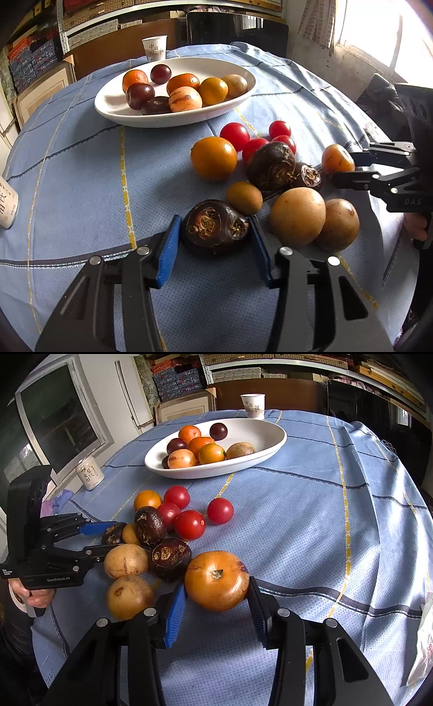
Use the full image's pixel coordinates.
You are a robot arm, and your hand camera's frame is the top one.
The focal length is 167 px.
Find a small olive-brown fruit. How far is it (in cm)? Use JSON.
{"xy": [244, 198], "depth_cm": 11.8}
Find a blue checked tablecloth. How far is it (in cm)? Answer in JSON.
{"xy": [81, 189], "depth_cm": 13.6}
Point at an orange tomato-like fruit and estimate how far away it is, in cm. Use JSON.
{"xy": [338, 162], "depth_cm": 13.2}
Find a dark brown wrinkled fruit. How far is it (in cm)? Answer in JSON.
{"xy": [215, 226], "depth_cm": 10.3}
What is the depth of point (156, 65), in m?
0.233
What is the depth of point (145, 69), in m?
0.268
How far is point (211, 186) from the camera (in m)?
0.147
